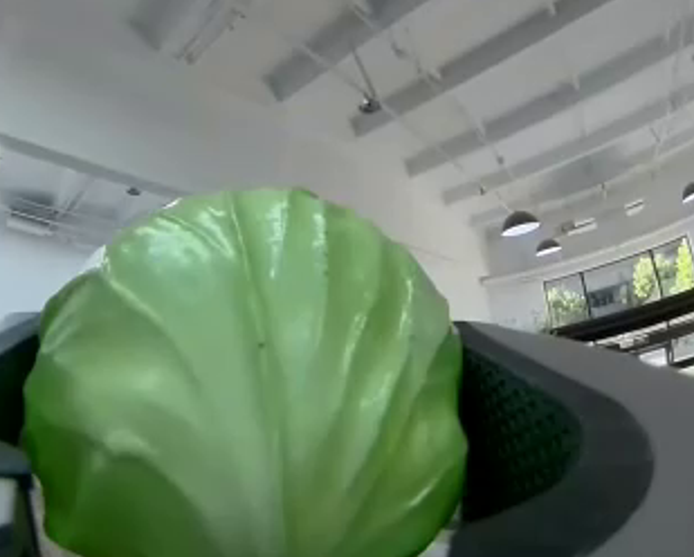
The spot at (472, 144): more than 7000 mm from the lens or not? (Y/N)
N.
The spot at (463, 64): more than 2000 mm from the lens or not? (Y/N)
Y.
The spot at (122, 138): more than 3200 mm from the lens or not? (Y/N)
N.
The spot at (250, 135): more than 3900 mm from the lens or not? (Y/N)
N.
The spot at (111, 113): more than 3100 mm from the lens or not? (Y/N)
N.
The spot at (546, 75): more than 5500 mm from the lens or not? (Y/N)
N.
